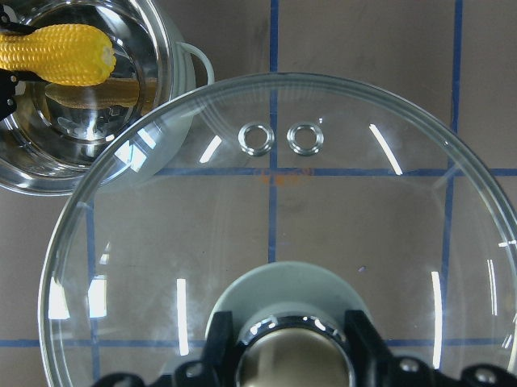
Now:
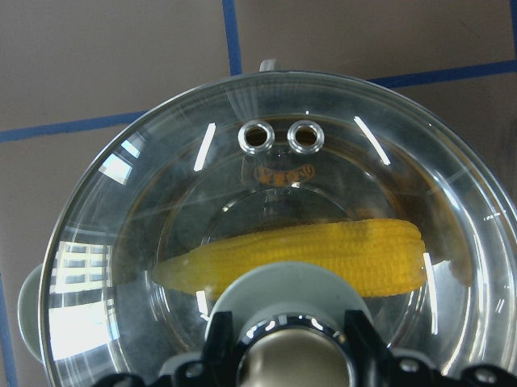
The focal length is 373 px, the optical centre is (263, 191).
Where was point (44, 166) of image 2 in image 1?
out of view
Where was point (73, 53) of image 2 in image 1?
out of view
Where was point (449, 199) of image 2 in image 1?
[148, 25]
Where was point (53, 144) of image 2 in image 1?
out of view
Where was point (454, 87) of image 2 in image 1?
out of view
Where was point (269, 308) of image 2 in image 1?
moved
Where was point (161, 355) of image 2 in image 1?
out of view
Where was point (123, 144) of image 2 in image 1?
out of view
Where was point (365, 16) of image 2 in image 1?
out of view
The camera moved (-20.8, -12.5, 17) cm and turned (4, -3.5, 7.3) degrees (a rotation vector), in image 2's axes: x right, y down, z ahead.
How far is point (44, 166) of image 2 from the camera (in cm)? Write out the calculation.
Match in image 1: out of view, so can't triangulate
Depth by eye ≈ 33.2 cm
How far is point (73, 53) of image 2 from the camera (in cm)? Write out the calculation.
Match in image 1: out of view, so can't triangulate
Depth by eye ≈ 32.7 cm
